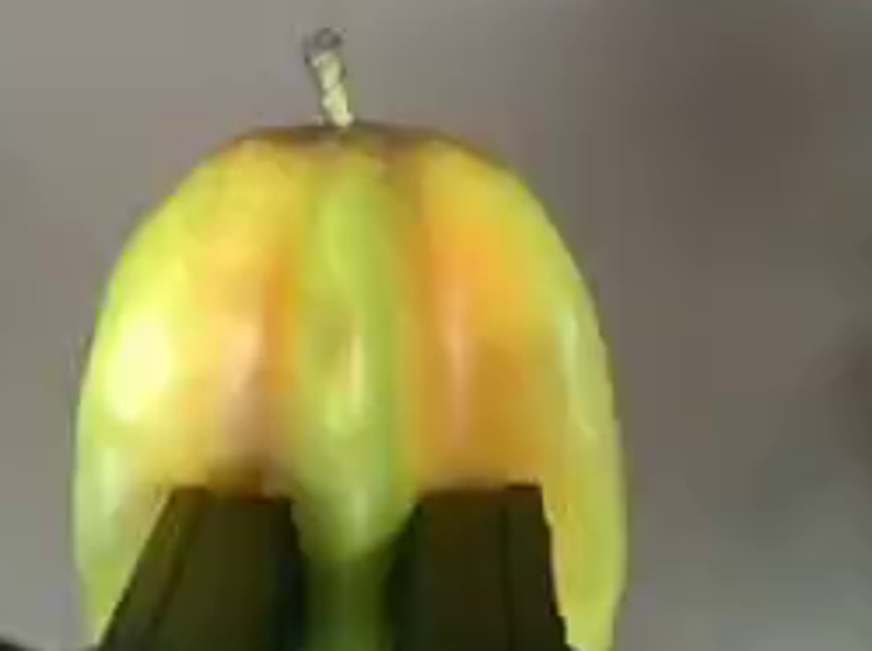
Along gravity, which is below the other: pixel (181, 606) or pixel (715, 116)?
pixel (715, 116)

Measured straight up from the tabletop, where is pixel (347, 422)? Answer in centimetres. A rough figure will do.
28 cm

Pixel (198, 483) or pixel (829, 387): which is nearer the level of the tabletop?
pixel (829, 387)

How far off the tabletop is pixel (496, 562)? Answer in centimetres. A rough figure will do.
29 cm

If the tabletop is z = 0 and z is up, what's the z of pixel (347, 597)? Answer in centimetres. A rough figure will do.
29 cm

